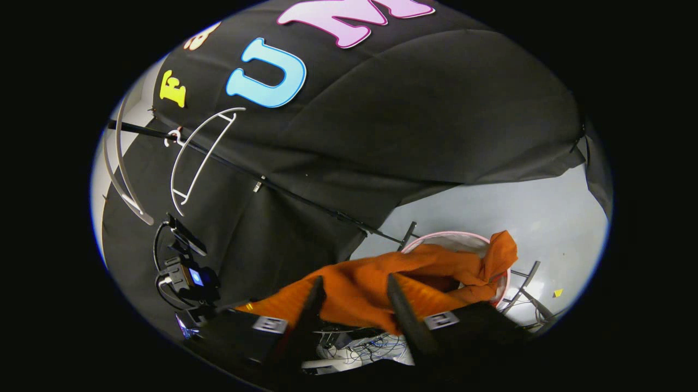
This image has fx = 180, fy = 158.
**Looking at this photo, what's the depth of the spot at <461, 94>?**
34.8 centimeters

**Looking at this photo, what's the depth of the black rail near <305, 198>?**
100.4 centimeters

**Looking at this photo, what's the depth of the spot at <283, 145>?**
70.9 centimeters

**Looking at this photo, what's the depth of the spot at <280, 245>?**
101.3 centimeters

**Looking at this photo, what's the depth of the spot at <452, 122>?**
46.4 centimeters

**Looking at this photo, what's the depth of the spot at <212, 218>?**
73.2 centimeters

